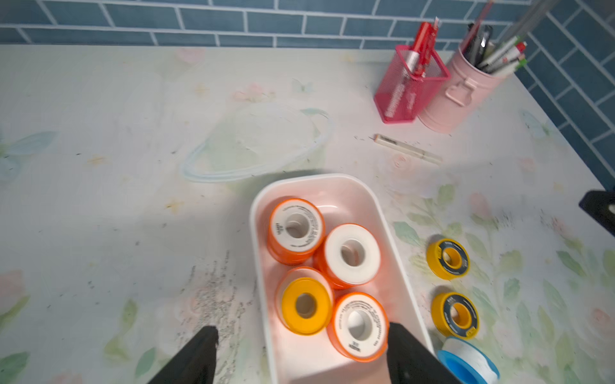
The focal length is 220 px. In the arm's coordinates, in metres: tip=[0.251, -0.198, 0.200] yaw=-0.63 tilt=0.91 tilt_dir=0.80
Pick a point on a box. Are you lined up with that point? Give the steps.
Box: at (316, 180)
Spot straight below the gripper: (274, 316)
Offset right in the picture: about 0.045 m
Offset up in the picture: about 0.153 m
Picture right, in the arm's axes = (cos(yaw), sin(yaw)) = (cos(-0.63), sin(-0.63)) = (0.808, -0.589)
Picture up, in the arm's axes = (-sin(yaw), cos(yaw)) = (0.589, 0.808)
Move = offset right * picture right + offset up * picture up = 0.045 * (0.808, -0.589) + 0.153 * (0.589, 0.808) = (0.126, 0.097) m
Target = tip + move = (0.251, -0.198) + (0.126, 0.097) = (0.377, -0.101) m
Distance to move = sqrt(0.126^2 + 0.097^2) = 0.159 m
Lined up (within 0.02 m)? 0.159 >= 0.02, so no
